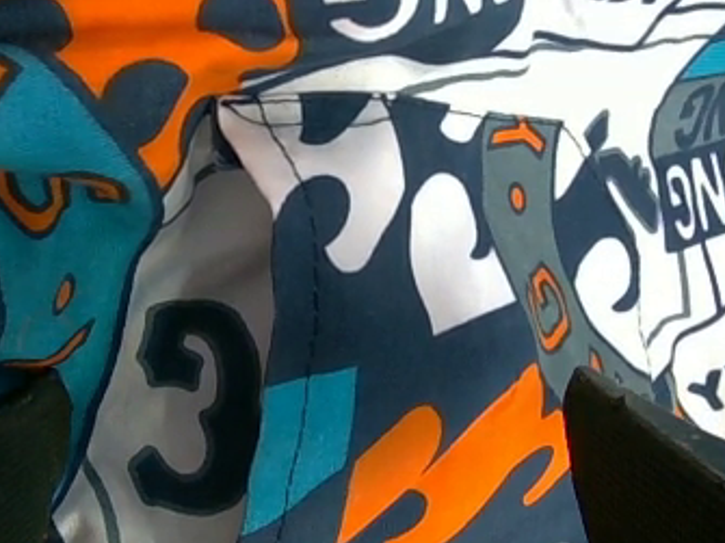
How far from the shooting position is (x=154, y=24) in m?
0.108

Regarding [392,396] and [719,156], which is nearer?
[392,396]

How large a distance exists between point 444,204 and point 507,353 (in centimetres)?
3.4

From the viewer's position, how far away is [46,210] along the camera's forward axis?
0.119 meters

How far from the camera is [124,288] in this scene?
0.141m

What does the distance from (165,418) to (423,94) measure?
0.078 meters

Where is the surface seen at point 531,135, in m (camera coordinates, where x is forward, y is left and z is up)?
(0.194, -0.038, 0.031)

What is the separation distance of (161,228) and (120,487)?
48 millimetres

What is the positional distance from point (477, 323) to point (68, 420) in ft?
0.259

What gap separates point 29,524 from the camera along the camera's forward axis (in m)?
0.127

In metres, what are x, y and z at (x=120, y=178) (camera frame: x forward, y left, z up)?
(0.114, 0.033, 0.013)

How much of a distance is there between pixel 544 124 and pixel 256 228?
8.1 cm

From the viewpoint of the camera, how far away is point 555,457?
0.188 m

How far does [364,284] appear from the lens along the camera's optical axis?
14.9 cm

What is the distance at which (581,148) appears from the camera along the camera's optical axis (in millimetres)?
206

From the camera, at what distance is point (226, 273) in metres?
0.149

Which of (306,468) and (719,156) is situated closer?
(306,468)

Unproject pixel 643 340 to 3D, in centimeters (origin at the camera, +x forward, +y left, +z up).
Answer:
(23.6, -7.7, -1.9)

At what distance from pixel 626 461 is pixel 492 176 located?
7.9 centimetres

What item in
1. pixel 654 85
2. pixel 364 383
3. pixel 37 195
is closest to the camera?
pixel 37 195

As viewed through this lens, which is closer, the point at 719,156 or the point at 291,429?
the point at 291,429

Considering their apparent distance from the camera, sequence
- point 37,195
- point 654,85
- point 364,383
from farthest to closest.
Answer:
point 654,85, point 364,383, point 37,195

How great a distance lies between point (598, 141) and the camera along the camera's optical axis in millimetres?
209
